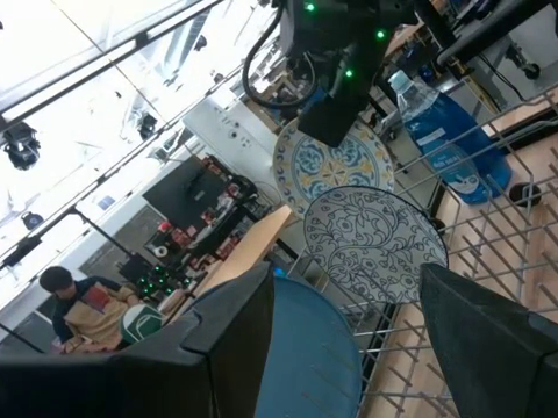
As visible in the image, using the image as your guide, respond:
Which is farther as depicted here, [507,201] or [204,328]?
[507,201]

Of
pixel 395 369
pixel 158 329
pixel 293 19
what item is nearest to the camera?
pixel 293 19

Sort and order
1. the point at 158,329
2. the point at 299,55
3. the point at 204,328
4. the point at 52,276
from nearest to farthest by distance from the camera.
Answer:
the point at 204,328
the point at 299,55
the point at 158,329
the point at 52,276

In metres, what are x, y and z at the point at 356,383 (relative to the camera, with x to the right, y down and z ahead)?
(0.103, 0.233, 0.490)

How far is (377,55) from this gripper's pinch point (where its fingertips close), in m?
0.384

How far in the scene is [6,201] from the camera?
3.725 meters

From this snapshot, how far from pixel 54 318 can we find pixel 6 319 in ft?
0.961

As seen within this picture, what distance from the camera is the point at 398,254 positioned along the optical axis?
1.686ft

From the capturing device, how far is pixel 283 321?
1.790 ft

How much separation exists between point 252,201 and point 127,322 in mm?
1349

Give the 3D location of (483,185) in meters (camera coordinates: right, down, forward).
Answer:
(0.352, -0.041, 0.619)

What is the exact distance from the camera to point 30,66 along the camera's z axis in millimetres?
3009

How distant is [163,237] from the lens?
11.347ft

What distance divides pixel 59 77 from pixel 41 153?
140.7 cm

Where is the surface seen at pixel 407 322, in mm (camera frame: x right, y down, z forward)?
(202, 178, 572)

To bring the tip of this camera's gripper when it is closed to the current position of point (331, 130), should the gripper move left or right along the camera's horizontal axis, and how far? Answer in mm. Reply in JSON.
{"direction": "right", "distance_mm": 45}

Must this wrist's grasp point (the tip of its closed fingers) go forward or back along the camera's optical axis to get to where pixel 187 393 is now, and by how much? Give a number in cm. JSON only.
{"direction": "back", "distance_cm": 5.7}

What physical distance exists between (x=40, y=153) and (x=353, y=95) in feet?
13.703

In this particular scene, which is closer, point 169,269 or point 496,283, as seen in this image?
point 496,283

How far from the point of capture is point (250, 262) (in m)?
2.082

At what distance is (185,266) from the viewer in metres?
3.113

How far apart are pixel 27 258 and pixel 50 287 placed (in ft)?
1.083

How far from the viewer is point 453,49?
1.055 metres

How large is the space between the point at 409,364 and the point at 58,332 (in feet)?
10.349

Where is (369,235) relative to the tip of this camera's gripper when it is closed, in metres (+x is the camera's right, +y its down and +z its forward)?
(0.107, 0.017, 0.413)

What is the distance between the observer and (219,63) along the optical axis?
15.994 feet

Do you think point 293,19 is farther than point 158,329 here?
No
